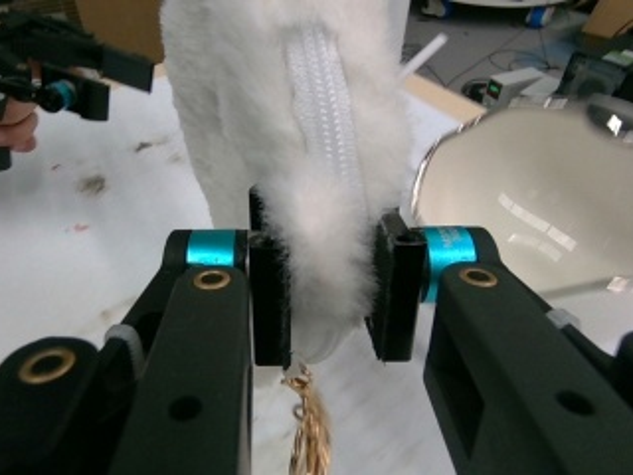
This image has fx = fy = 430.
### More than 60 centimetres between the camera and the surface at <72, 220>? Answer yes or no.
No.

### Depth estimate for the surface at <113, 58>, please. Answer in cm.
Approx. 29.9 centimetres.

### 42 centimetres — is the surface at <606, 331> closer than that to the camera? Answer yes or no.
Yes.

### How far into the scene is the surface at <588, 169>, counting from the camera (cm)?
Approx. 21.6 centimetres.

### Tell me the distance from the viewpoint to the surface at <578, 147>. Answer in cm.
Approx. 22.2 centimetres.

